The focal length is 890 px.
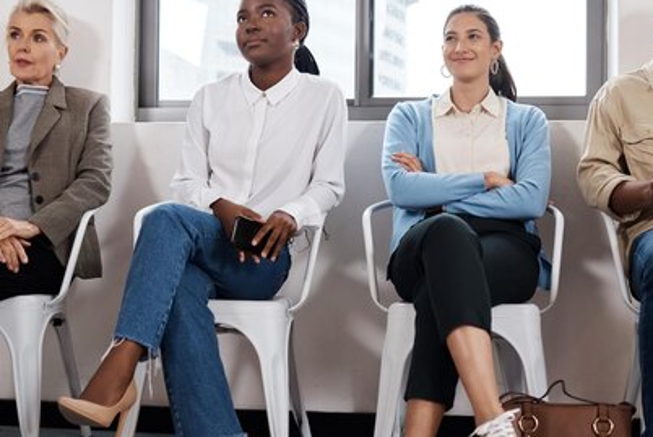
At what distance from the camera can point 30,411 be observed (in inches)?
89.9

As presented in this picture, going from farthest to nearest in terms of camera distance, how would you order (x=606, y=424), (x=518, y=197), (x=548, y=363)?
(x=548, y=363) → (x=518, y=197) → (x=606, y=424)

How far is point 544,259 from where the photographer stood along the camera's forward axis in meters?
2.39

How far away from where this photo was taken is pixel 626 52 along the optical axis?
105 inches

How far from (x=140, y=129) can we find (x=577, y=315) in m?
1.51

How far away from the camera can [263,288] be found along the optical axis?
89.0 inches

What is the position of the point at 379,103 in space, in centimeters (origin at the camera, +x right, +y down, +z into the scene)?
(18, -38, 298)

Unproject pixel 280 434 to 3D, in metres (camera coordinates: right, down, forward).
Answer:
(-0.11, 0.52, 2.16)

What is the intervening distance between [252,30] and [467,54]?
594 mm

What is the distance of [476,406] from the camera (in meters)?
1.82

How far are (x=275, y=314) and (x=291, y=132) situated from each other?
0.54 metres

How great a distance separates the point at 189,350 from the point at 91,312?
1063 millimetres

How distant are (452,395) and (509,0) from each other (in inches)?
59.3

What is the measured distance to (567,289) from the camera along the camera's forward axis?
2.68 meters

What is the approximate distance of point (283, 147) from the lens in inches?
96.4

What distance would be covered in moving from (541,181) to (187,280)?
930 millimetres

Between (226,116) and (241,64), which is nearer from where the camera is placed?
(226,116)

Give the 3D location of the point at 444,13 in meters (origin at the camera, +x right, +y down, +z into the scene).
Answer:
(0.39, -0.68, 2.96)

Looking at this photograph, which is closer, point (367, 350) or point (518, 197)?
point (518, 197)

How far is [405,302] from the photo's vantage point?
216 cm

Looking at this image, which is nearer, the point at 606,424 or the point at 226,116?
the point at 606,424

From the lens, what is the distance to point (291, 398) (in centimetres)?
256

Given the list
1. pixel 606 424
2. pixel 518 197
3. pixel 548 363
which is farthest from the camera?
pixel 548 363
